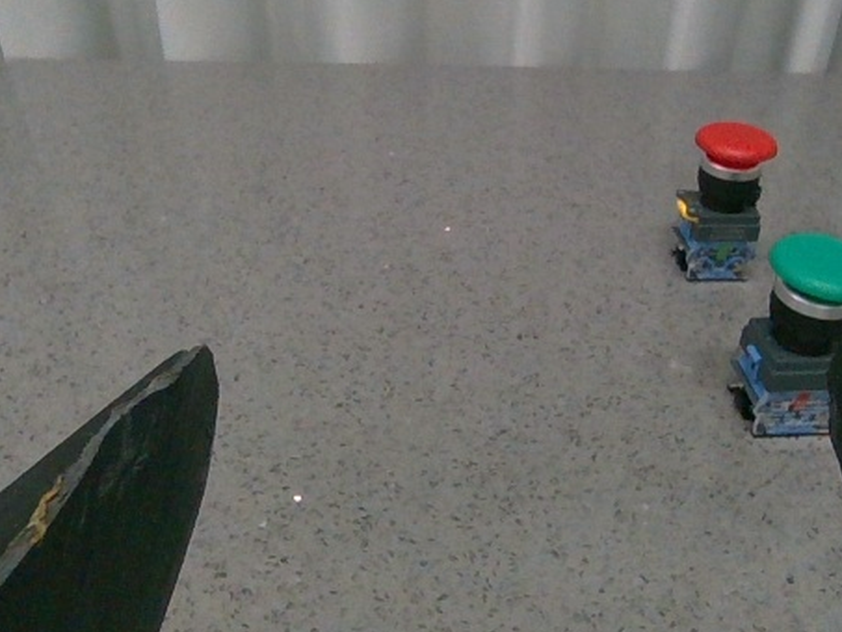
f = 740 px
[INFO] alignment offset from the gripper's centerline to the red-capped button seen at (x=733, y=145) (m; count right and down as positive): (0.131, 0.082)
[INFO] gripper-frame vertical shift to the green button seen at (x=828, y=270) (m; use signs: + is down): 0.084
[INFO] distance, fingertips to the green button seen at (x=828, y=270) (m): 0.211
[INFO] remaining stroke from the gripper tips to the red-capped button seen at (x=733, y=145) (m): 0.244
